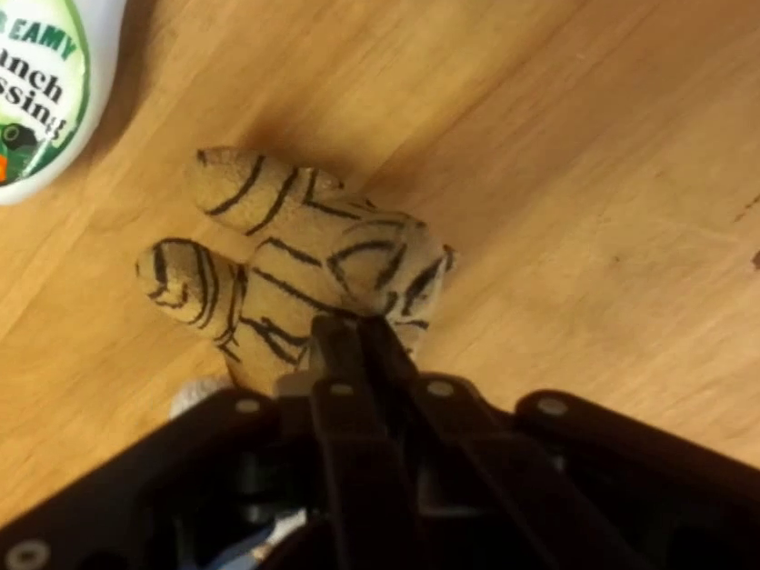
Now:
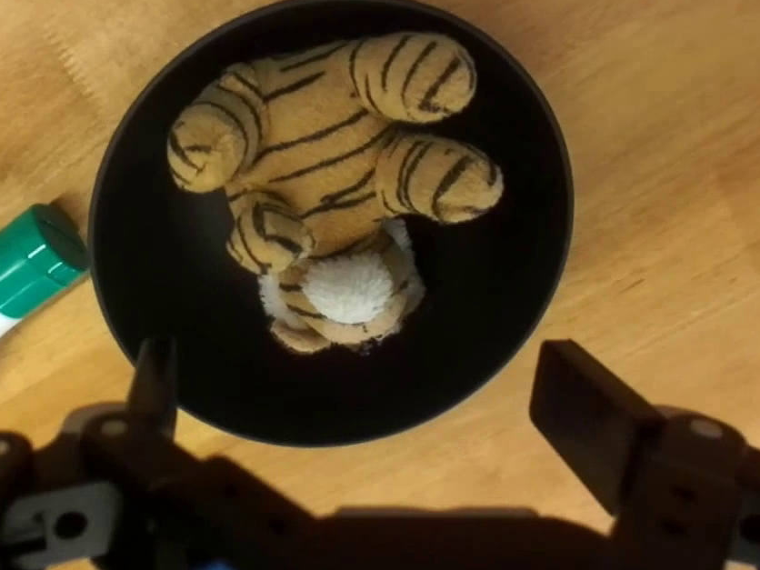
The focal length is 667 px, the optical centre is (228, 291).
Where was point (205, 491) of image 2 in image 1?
on the gripper
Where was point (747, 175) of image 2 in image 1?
out of view
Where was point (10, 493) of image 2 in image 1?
on the gripper
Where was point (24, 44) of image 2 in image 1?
out of view
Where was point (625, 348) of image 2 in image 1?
out of view
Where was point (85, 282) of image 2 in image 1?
out of view
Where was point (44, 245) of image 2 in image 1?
out of view
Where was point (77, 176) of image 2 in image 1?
out of view
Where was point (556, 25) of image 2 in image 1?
out of view
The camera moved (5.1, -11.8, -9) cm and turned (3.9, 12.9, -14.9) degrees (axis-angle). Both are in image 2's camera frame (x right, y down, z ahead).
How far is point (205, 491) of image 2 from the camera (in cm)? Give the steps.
Same point in image 1: it moves with the camera, so can't triangulate
Estimated depth ≈ 9.1 cm
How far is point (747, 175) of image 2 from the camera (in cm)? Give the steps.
Same point in image 1: out of view, so can't triangulate
Estimated depth ≈ 29.4 cm
